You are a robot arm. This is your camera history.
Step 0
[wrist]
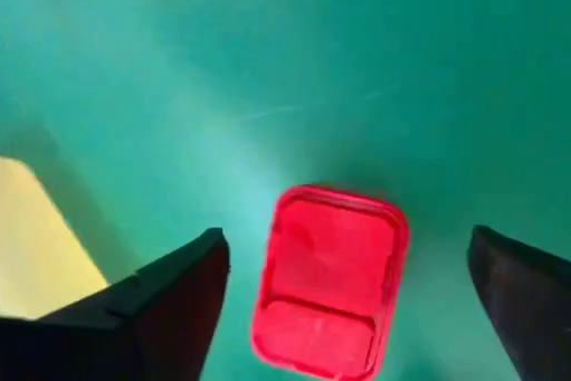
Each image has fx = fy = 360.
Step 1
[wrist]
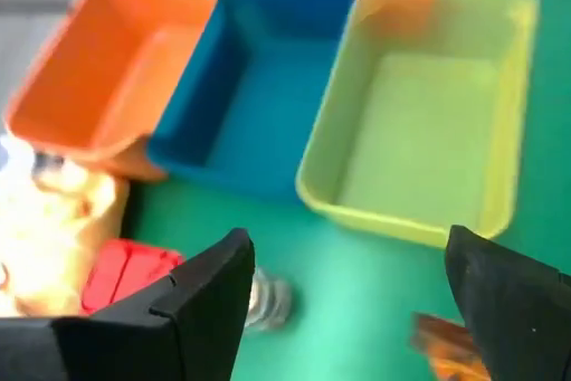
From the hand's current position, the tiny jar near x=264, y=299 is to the left.
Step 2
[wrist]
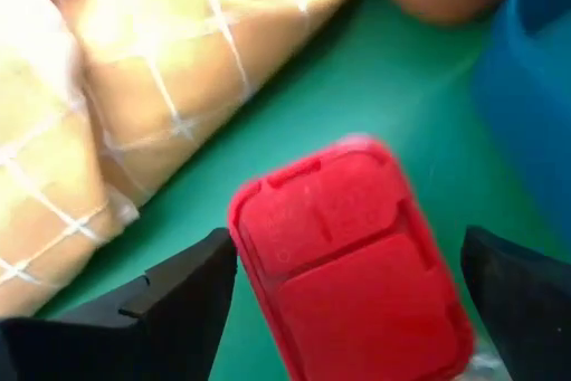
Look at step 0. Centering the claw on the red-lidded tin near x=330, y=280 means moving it 1 cm left and 2 cm down.
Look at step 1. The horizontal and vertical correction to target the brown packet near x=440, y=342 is 4 cm right and 5 cm down.
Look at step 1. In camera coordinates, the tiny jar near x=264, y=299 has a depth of 25 cm.
